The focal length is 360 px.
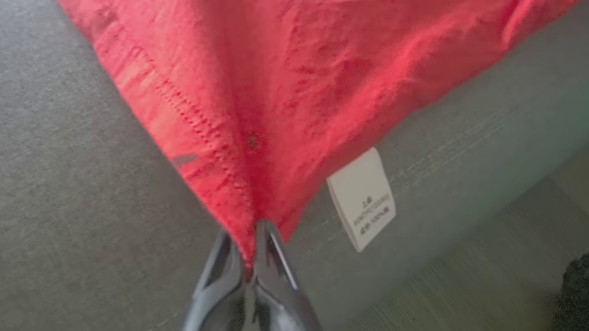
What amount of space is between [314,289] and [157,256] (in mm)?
70

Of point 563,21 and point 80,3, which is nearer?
point 80,3

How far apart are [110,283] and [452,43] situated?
178mm

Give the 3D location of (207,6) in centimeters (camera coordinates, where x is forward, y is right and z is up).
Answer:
(15.2, -3.7, 6.9)

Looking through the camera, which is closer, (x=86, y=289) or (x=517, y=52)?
(x=86, y=289)

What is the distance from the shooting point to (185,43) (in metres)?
0.141

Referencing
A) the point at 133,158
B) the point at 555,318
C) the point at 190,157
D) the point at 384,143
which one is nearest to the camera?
the point at 190,157

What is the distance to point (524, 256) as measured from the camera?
51.4cm

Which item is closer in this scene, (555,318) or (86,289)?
(86,289)

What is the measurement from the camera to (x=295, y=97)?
0.468 ft

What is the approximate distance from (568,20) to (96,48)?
266 mm

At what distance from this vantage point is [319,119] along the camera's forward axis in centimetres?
13.8

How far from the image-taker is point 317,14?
6.36 inches

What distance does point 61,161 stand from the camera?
136mm

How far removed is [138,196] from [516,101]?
7.97 inches

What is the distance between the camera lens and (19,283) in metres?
0.121

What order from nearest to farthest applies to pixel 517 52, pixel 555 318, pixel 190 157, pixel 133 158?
1. pixel 190 157
2. pixel 133 158
3. pixel 517 52
4. pixel 555 318

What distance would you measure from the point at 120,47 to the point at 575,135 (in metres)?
0.263

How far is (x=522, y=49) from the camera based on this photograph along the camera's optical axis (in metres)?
0.215

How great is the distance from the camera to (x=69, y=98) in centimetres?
14.5

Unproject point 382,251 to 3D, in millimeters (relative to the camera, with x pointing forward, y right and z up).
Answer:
(175, 41, -41)

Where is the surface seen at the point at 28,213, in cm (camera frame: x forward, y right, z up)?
(12.8, -10.5, -1.9)

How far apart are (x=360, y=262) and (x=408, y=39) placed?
0.103 m
